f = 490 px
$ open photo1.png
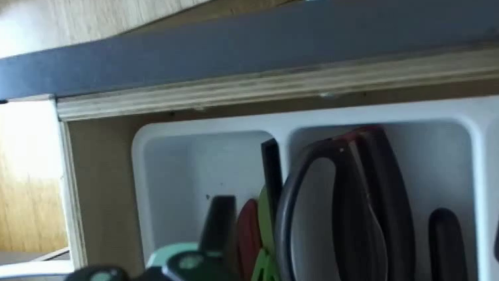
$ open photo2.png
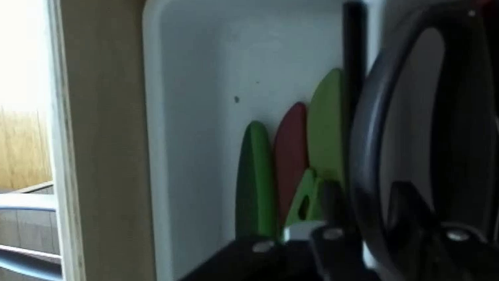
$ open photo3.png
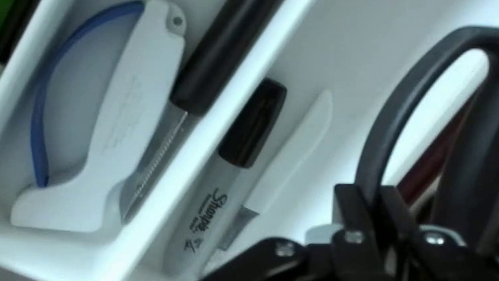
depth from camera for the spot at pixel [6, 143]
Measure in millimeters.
254 mm

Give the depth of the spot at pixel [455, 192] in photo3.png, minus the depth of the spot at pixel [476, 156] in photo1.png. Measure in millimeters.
-40 mm

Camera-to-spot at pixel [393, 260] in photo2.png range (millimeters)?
158 mm

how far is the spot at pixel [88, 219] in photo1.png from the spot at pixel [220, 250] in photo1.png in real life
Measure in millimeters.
167 mm

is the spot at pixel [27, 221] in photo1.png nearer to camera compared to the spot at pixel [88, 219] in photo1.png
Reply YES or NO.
NO

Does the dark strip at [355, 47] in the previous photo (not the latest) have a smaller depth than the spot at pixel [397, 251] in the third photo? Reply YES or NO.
NO

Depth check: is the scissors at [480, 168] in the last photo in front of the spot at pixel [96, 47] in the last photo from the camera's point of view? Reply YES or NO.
YES

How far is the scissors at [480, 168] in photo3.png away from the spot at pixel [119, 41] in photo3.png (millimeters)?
176 mm

